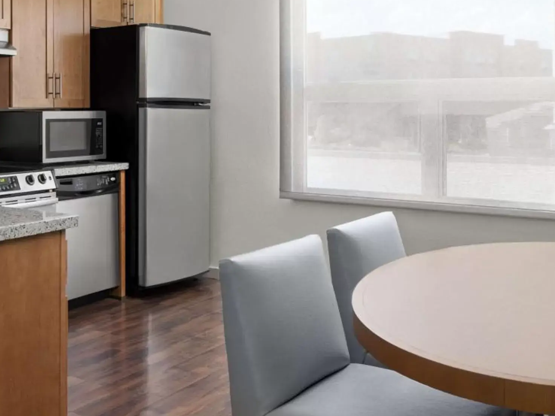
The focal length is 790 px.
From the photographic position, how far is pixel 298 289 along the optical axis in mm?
2031

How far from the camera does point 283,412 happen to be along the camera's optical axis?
6.17 feet

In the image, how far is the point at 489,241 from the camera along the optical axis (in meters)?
4.75

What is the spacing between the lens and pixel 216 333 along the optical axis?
4.26 m

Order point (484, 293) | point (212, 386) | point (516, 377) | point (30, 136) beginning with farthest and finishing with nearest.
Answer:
1. point (30, 136)
2. point (212, 386)
3. point (484, 293)
4. point (516, 377)

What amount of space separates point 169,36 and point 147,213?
45.2 inches

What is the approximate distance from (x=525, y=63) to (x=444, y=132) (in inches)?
22.6

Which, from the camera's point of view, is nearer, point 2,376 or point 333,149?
point 2,376

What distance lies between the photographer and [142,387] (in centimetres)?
336

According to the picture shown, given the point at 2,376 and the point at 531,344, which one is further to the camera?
the point at 2,376

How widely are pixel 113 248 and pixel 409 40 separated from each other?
2204 millimetres

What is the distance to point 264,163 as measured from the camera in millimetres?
5443

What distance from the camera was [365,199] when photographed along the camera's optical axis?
16.5 feet

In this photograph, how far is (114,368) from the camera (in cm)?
359

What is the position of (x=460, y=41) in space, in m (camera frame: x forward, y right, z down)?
(4.73, 1.04, -0.96)

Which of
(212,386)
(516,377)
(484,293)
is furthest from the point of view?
(212,386)

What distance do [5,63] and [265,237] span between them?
2102 mm

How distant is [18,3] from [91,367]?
7.27 ft

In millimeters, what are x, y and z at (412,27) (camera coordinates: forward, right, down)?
(4865, 792, -1076)

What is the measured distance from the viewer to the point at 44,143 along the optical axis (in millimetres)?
4525

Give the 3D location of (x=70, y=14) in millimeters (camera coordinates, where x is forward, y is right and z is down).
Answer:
(4832, -1293, -1218)

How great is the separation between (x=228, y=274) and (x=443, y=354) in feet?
1.87

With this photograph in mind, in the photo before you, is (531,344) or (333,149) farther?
(333,149)
